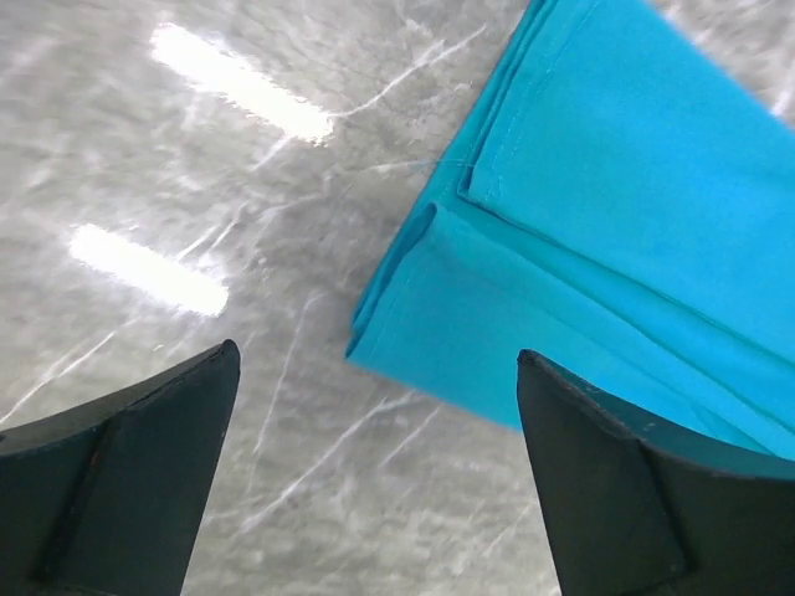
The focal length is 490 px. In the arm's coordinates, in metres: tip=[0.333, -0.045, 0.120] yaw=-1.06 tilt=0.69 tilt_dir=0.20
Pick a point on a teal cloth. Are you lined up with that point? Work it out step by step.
Teal cloth: at (600, 224)
Spot straight below the gripper: (335, 287)
Offset right in the image ≈ 0.146 m
Offset up in the image ≈ 0.032 m
Image right, in the arm's axes = (cos(yaw), sin(yaw)) = (cos(-1.06), sin(-1.06)) = (0.489, -0.872)
Image up, in the arm's axes = (-sin(yaw), cos(yaw)) = (0.872, 0.489)
Move = offset right · image right + offset up · image up = 0.146 · (0.489, -0.872) + 0.032 · (0.872, 0.489) = (0.099, -0.112) m
Target = tip + move = (0.333, -0.045) + (0.099, -0.112) = (0.432, -0.157) m
Length of the move = √(0.099² + (-0.112)²) = 0.149 m
Lined up (within 0.02 m)? 0.149 ≥ 0.02, so no
